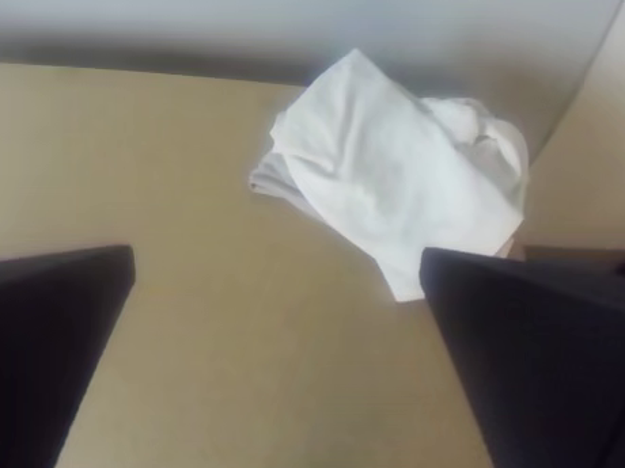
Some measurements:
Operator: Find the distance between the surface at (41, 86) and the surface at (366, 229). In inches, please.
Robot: 19.5 inches.
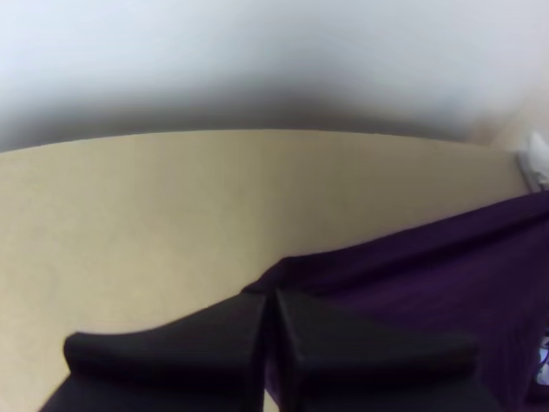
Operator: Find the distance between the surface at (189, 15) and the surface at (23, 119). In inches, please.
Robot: 11.5 inches.
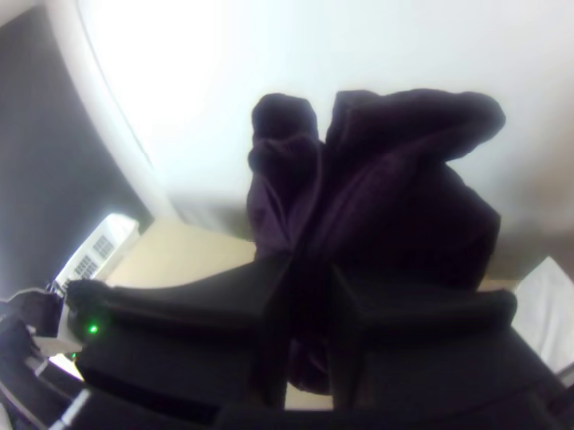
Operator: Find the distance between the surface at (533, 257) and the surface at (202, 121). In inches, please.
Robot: 38.5 inches.
